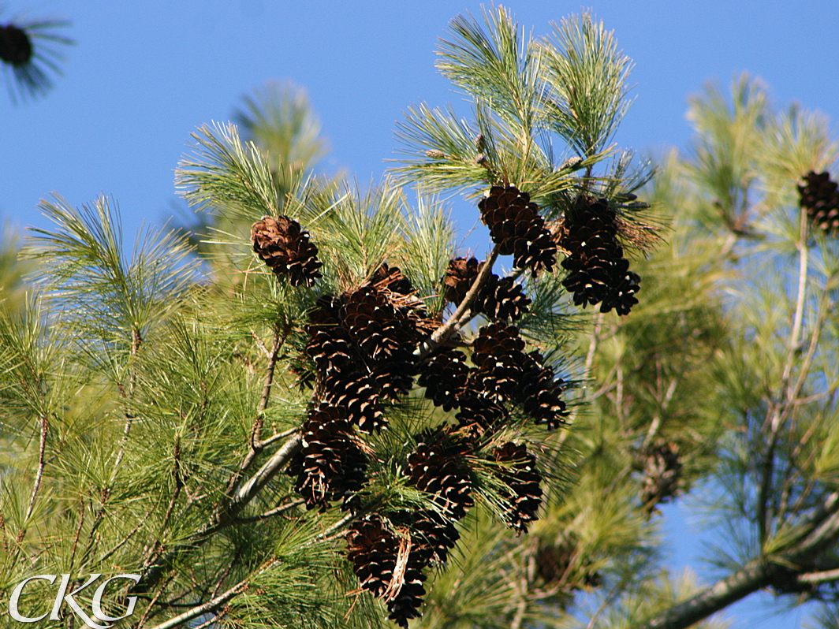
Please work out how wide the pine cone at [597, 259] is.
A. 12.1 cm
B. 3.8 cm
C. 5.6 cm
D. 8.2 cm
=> C. 5.6 cm
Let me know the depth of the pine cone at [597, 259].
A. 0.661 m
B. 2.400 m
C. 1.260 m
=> C. 1.260 m
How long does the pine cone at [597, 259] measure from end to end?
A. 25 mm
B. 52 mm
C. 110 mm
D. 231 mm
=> C. 110 mm
